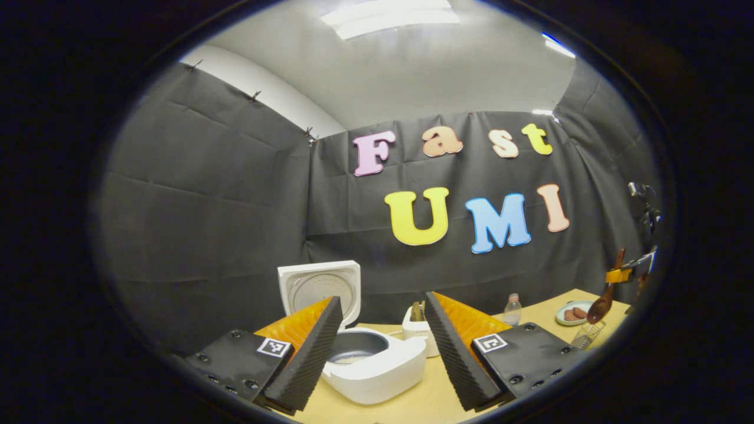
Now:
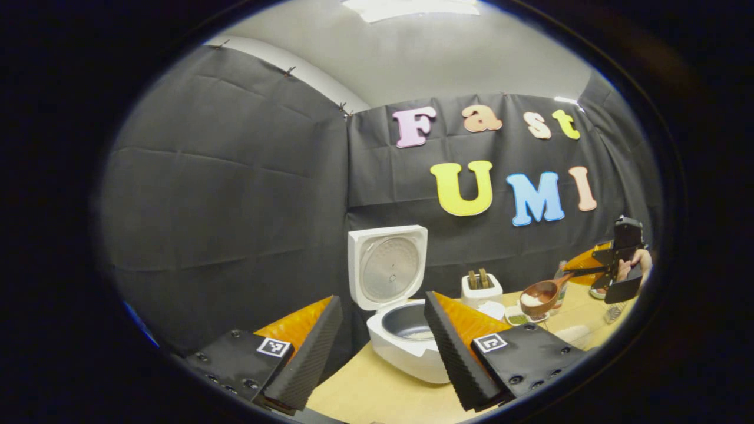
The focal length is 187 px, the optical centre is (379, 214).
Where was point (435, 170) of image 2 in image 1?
[389, 199]
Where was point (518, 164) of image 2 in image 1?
[479, 187]
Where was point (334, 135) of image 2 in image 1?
[297, 163]
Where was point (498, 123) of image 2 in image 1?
[459, 146]
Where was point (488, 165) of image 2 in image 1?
[444, 191]
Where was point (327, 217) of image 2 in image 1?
[286, 244]
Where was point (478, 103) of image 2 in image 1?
[440, 124]
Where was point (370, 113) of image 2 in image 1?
[333, 139]
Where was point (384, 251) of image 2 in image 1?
[313, 286]
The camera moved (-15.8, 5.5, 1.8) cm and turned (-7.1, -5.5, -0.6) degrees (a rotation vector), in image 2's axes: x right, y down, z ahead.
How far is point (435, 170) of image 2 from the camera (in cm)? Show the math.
Same point in image 1: (389, 199)
Lens distortion: too large to triangulate
Depth by eye: about 100.4 cm
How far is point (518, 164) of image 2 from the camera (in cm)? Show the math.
Same point in image 1: (479, 187)
Lens distortion: too large to triangulate
Depth by eye: about 80.5 cm
